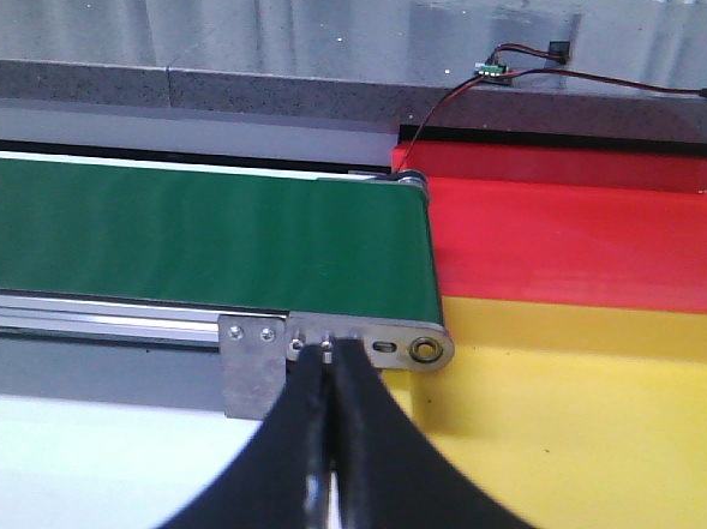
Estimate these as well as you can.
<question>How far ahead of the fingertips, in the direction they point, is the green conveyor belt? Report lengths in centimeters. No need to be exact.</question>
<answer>22 centimetres</answer>
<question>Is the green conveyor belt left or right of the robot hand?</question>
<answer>left</answer>
